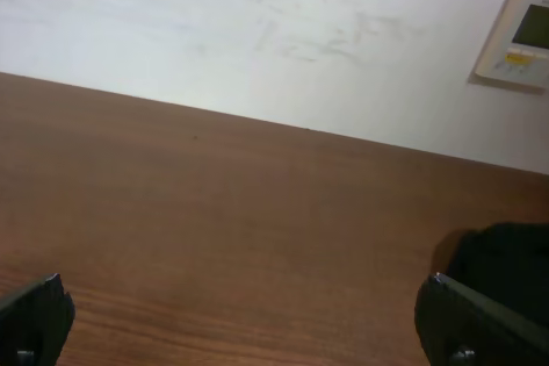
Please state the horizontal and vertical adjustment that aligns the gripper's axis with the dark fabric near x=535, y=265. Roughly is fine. right 26 centimetres; down 16 centimetres
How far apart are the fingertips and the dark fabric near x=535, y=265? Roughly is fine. roughly 36 centimetres
